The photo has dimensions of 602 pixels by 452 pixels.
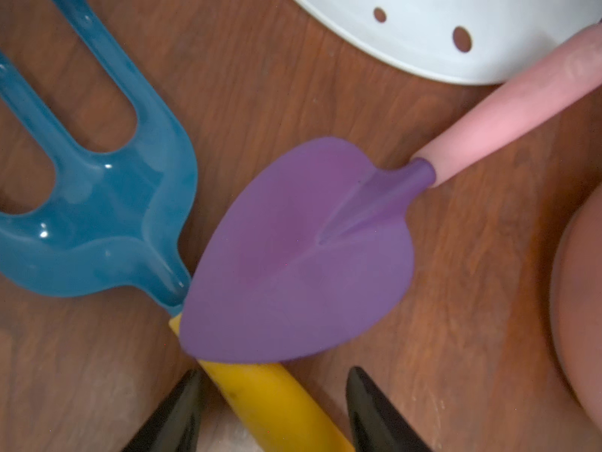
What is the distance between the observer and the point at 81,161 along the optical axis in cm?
7.7

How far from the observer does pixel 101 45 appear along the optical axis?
82mm

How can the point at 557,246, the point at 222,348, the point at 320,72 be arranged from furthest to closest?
the point at 557,246, the point at 320,72, the point at 222,348

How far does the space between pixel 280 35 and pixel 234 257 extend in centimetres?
8.9

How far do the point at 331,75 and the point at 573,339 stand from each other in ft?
0.525

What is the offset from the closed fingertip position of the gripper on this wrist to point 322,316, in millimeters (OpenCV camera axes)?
(17, -22, 1)

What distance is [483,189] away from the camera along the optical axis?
5.55 inches

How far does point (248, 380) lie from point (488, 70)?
0.176 meters

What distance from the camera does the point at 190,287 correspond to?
79 mm

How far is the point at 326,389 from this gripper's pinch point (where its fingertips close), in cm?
2.7

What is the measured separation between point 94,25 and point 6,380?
11.5cm

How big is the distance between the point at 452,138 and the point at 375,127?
3.2 centimetres

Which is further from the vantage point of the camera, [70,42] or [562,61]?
[562,61]

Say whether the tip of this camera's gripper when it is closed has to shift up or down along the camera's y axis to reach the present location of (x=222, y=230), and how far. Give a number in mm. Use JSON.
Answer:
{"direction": "up", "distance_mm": 51}

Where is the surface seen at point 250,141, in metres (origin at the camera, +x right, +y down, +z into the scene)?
(-0.021, -0.032, 0.101)

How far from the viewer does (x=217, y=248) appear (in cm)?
8.5

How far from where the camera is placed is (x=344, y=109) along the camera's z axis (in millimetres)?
116

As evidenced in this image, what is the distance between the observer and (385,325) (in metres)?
0.119

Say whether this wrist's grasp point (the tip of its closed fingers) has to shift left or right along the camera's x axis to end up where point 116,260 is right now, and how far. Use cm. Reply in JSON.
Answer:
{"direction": "left", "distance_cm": 5.2}

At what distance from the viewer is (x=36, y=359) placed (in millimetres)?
74

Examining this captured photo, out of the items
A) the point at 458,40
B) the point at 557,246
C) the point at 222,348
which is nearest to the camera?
the point at 222,348

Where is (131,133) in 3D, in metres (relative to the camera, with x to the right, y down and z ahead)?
(-0.061, -0.031, 0.087)

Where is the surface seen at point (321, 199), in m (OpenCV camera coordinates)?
(0.007, -0.009, 0.100)

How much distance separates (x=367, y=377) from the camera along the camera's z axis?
88 mm

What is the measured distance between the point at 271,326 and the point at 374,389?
37 millimetres

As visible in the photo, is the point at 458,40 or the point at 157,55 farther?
the point at 458,40

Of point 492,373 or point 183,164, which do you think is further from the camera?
point 492,373
